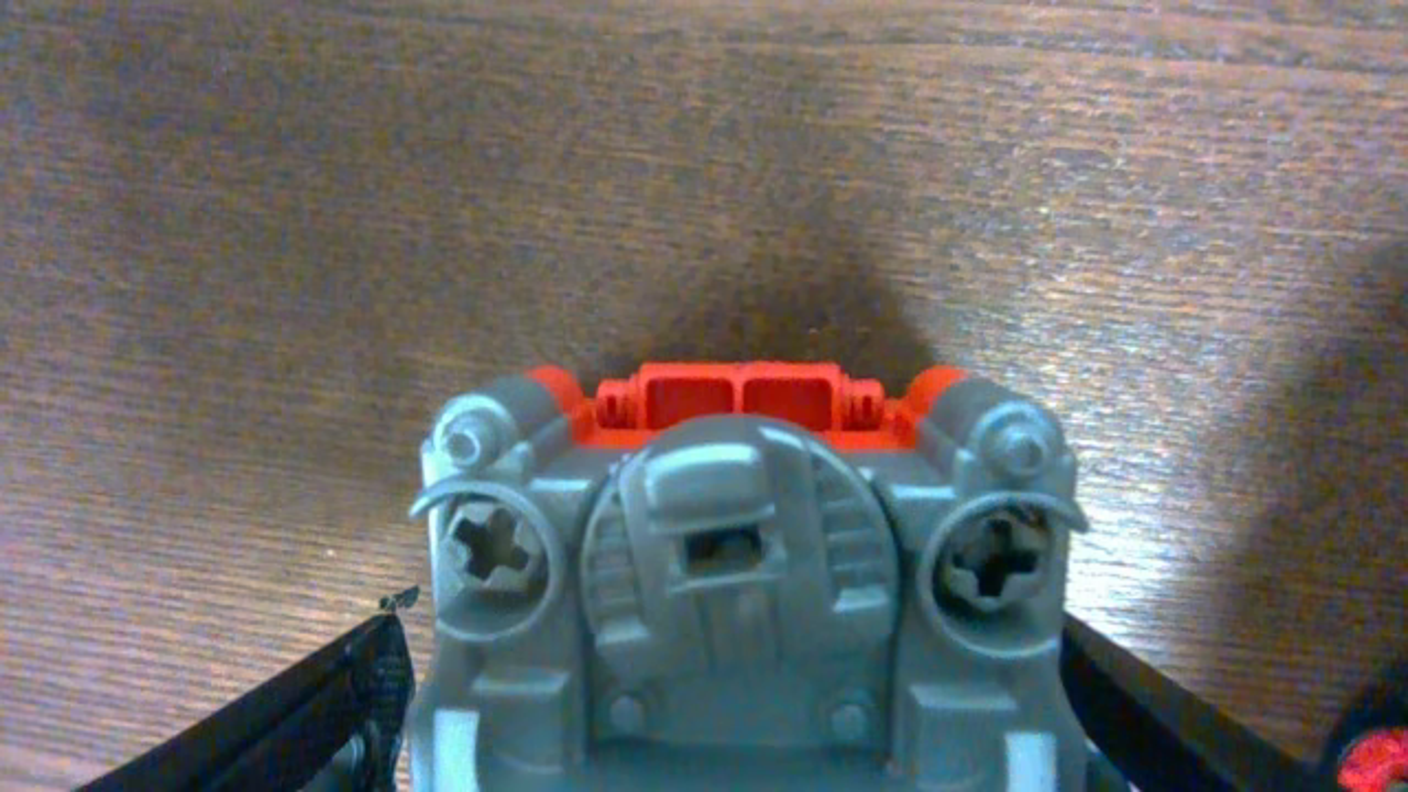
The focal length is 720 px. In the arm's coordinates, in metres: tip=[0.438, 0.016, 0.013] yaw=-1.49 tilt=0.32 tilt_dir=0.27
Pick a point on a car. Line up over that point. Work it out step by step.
Car: at (738, 575)
Going straight down, the gripper lands at: (696, 655)
Gap right in the picture ≈ 0.005 m
Gap up in the picture ≈ 0.021 m
Picture right, in the arm's axes = (cos(yaw), sin(yaw)) = (cos(-1.49), sin(-1.49)) = (0.081, -0.997)
Picture up, in the arm's axes = (-sin(yaw), cos(yaw)) = (0.997, 0.081)
Move = gap right · picture right + gap up · picture up = 0.005 · (0.081, -0.997) + 0.021 · (0.997, 0.081) = (0.021, -0.003) m
Target = tip + move = (0.438, 0.016) + (0.021, -0.003) = (0.459, 0.013) m
Distance to move = √(0.021² + (-0.003)²) = 0.021 m
Lined up before moving (within 0.02 m)? 0.021 ≥ 0.02, so no
